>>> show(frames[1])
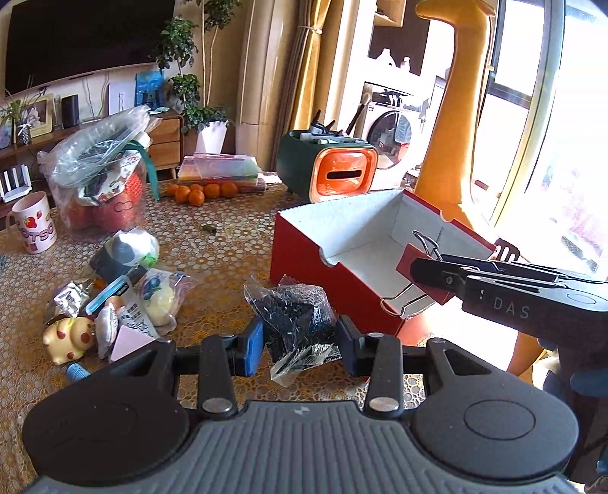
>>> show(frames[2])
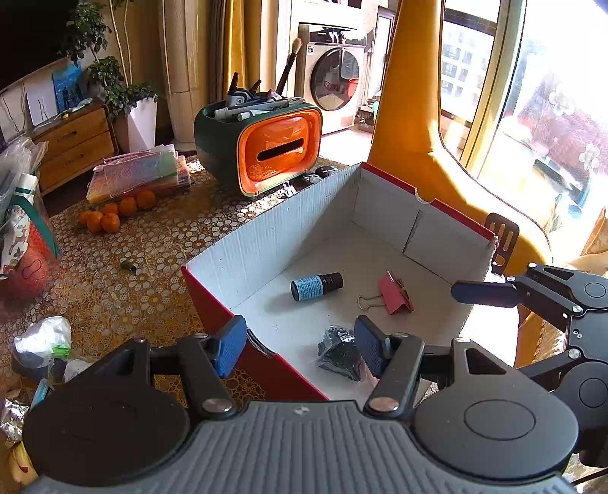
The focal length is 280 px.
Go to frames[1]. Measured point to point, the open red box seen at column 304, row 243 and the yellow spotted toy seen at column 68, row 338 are 29 cm apart.
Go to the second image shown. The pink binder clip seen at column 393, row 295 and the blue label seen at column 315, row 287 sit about 10 cm from each other.
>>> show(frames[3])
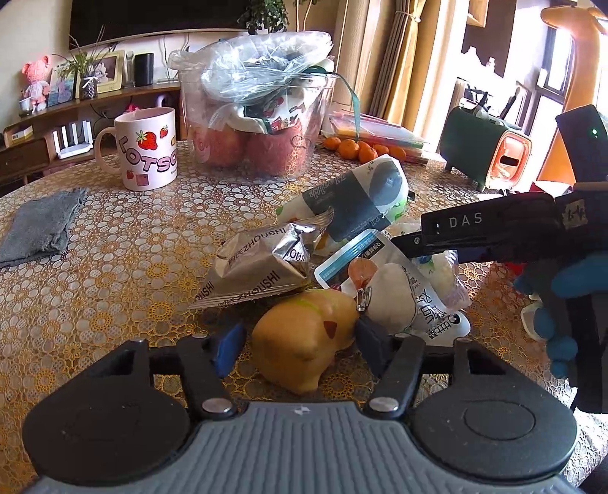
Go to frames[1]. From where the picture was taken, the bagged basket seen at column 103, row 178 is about 40 cm away.
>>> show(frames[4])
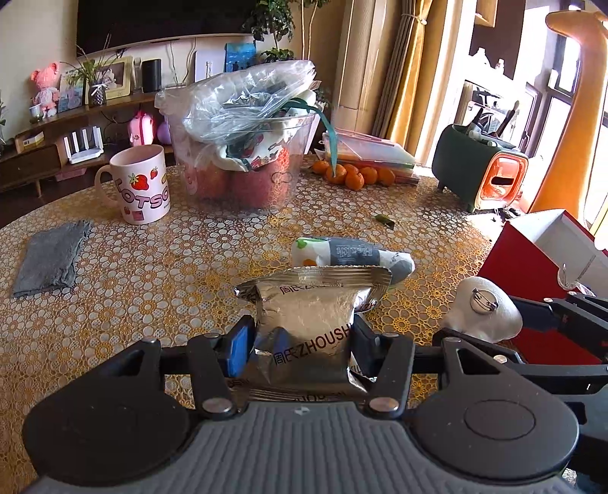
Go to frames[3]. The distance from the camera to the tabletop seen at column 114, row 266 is 21 cm.
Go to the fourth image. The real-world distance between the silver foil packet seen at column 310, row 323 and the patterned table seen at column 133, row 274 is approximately 25 cm.
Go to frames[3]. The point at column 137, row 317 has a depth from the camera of 18 cm.
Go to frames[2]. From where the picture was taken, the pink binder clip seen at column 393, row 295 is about 33 cm away.
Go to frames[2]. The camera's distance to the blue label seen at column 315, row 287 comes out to 33 cm.
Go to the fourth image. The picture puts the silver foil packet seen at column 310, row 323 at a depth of 13 cm.
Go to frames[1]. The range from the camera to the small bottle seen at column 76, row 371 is 21 cm.
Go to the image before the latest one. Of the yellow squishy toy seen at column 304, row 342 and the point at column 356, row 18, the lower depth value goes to the yellow squishy toy seen at column 304, row 342.
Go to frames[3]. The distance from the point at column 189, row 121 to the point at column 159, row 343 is 27 cm.
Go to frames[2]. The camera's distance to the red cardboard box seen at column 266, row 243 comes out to 31 cm.
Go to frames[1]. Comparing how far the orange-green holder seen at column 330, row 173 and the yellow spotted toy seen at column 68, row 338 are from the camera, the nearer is the yellow spotted toy.
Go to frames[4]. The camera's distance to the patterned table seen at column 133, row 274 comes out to 29 cm.
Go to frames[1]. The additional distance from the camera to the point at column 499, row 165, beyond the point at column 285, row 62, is 60 cm.
